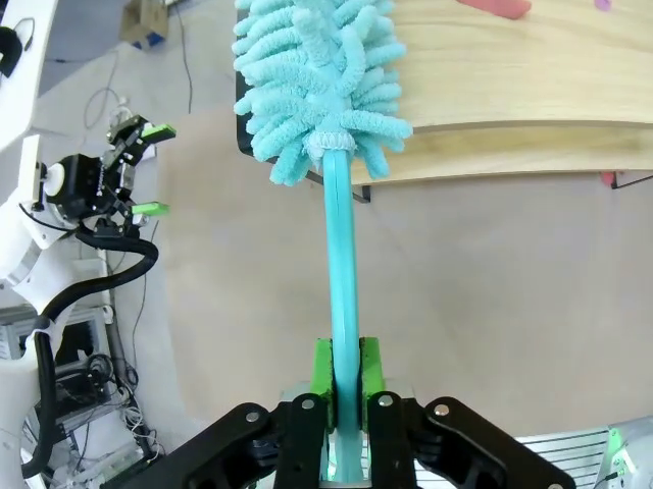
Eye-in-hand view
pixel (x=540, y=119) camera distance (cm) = 16.4
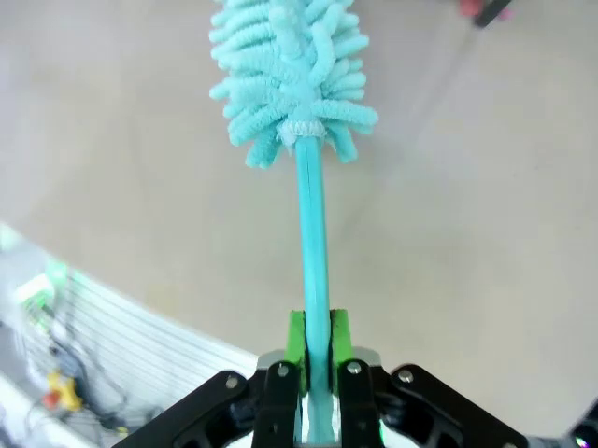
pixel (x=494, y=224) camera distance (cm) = 25.7
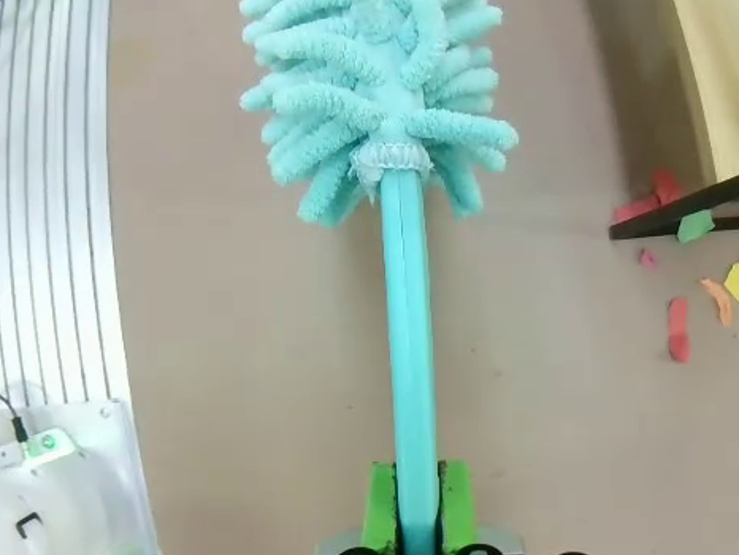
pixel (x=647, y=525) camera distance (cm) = 38.6
